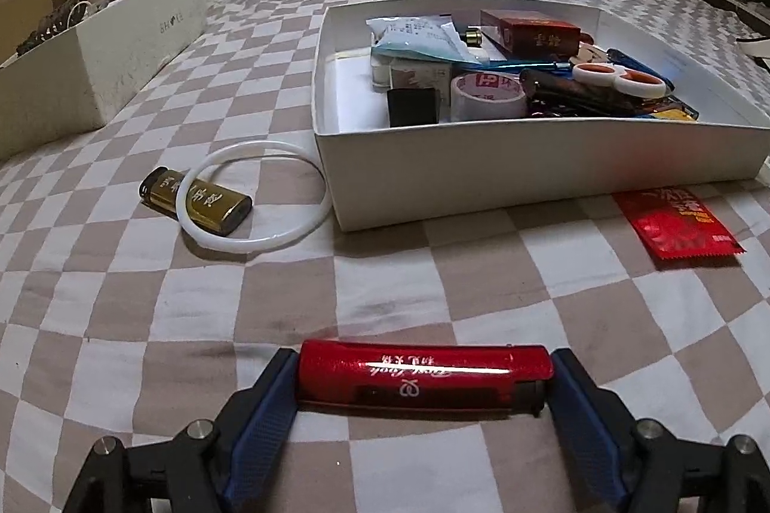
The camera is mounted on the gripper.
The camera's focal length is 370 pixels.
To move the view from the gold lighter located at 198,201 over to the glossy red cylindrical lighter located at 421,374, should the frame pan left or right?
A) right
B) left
A

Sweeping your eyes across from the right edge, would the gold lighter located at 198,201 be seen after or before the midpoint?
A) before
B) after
B

